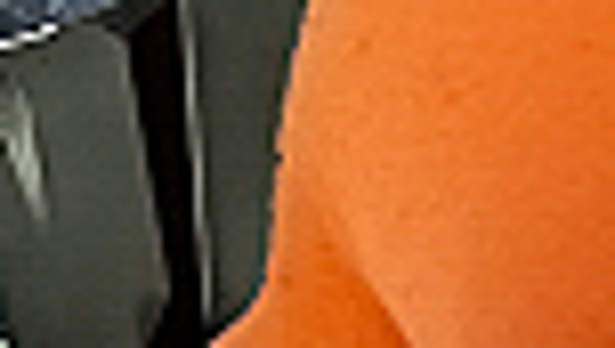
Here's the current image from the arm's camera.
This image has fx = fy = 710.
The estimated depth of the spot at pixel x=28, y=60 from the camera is 21.2 in.
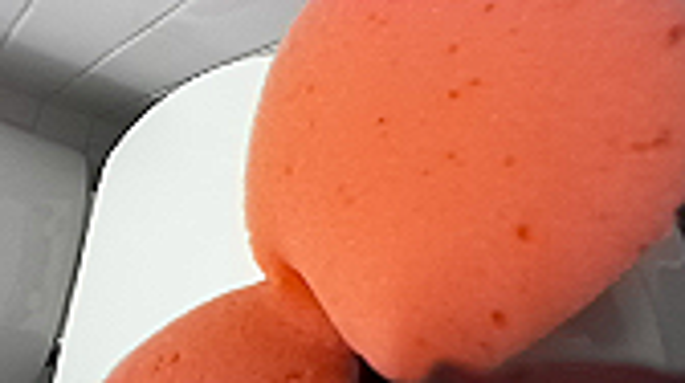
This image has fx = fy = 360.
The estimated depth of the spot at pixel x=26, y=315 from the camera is 17.5 in.
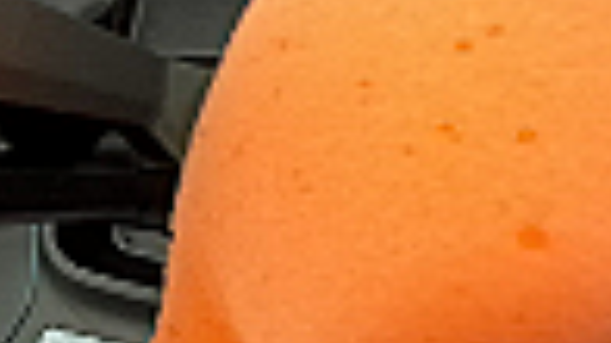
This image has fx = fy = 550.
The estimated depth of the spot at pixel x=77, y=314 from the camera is 16.6 in.
